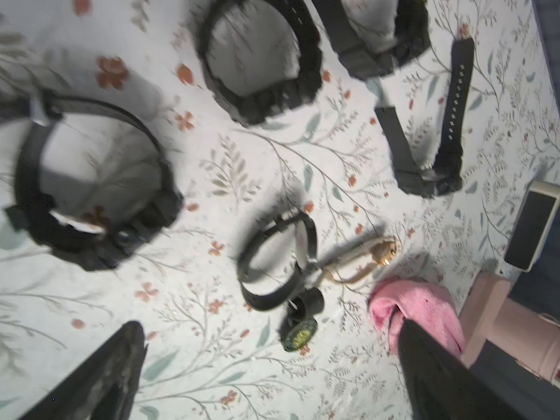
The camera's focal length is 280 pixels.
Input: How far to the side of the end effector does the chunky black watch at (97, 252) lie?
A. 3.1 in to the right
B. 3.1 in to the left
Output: B
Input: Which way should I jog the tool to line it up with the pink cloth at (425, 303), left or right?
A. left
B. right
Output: B
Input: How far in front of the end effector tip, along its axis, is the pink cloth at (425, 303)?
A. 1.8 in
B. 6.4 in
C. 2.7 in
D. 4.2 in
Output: B
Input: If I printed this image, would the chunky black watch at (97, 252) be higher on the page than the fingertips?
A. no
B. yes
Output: B
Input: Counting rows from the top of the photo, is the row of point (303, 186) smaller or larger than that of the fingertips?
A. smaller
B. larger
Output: A
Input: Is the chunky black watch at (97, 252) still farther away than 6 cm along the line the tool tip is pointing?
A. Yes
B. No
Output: B
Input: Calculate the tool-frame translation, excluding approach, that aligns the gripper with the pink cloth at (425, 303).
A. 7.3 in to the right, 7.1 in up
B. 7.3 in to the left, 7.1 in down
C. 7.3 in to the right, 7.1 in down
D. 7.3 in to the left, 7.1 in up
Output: C
